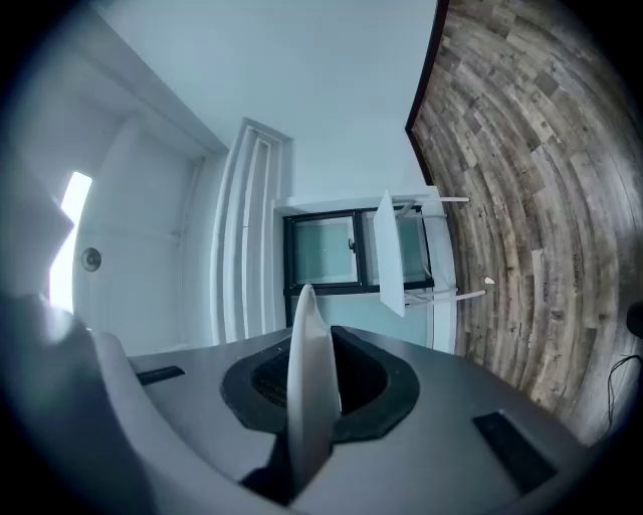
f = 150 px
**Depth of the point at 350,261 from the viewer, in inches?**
roughly 66.7 in

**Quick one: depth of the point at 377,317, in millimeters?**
roughly 1536 mm

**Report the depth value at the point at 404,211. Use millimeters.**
roughly 1083 mm

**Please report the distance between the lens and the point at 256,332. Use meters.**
roughly 1.359 m

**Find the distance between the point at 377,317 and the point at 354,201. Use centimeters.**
roughly 125.5 cm

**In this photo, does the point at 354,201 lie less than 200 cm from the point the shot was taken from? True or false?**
true

